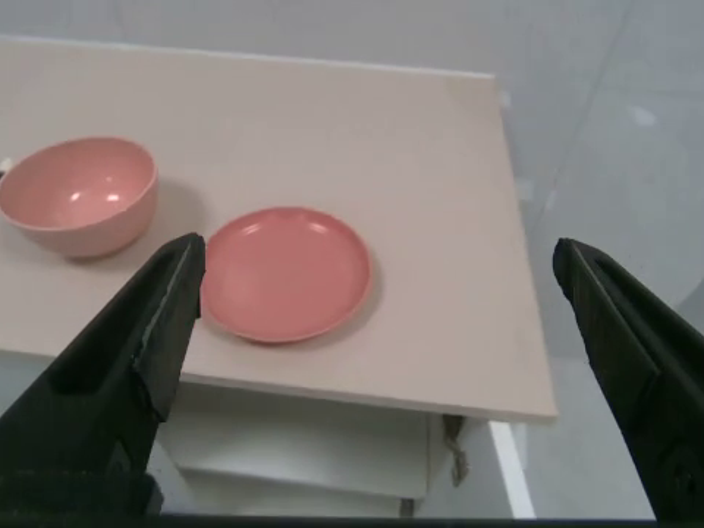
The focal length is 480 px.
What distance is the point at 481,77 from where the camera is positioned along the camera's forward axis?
0.776 metres

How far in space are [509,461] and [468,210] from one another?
279mm

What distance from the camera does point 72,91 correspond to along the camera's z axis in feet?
2.265

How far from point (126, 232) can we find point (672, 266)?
1.183 metres

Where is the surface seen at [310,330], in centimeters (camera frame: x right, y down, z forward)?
(-3.8, 6.1, 43.7)

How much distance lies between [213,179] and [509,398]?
0.405 m

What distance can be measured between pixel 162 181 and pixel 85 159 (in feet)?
0.274

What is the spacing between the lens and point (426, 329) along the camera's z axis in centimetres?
45.3

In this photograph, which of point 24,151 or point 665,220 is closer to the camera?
point 24,151

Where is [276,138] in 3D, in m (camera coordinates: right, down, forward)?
(-0.101, -0.168, 0.640)

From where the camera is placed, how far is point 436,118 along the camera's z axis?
697mm

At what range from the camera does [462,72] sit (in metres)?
0.799

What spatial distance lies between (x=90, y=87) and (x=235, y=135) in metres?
0.253

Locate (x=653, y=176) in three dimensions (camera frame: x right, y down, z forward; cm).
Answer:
(59.5, -17.3, 95.1)

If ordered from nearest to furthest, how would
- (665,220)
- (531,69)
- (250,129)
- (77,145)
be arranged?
(77,145), (250,129), (531,69), (665,220)

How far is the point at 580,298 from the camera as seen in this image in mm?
116

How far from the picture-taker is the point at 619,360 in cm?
9.7

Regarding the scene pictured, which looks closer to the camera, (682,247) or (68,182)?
(68,182)

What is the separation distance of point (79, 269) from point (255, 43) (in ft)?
1.684

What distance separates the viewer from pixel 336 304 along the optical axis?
1.512 feet

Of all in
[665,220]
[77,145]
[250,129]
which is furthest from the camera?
[665,220]

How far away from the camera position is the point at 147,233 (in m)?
0.509

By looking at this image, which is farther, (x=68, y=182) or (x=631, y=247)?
(x=631, y=247)
